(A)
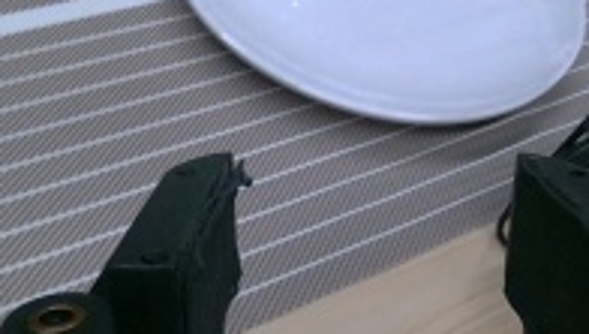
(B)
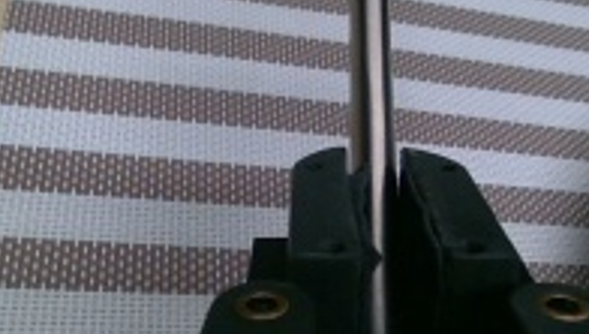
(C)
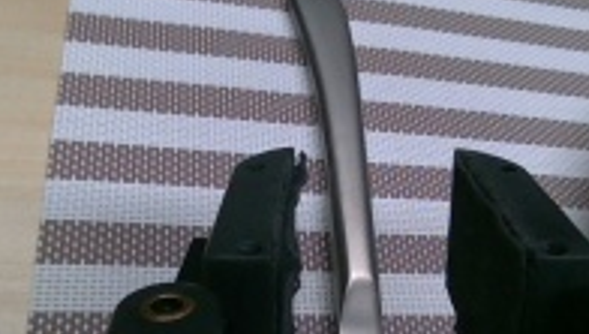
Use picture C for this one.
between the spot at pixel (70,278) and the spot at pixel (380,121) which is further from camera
The spot at pixel (380,121)
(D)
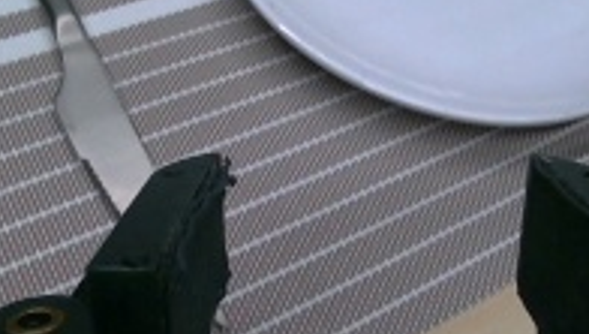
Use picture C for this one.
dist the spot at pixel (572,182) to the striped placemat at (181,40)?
12.7cm
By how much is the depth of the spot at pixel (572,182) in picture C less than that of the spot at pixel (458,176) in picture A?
6.5cm
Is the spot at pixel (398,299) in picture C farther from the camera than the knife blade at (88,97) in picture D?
No
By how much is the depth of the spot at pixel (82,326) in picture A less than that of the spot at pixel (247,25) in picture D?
18.9cm
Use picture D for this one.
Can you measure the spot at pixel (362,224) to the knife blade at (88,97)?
10.3cm
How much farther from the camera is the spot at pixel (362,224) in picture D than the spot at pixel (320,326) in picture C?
6.1cm
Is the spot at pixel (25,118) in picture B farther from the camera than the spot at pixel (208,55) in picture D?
No
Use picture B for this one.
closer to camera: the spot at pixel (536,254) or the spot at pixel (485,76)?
The spot at pixel (536,254)
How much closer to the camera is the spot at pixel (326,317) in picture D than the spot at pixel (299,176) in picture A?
5.3cm
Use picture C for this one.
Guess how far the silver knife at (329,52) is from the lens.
20.0cm
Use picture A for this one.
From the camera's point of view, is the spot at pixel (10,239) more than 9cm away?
Yes
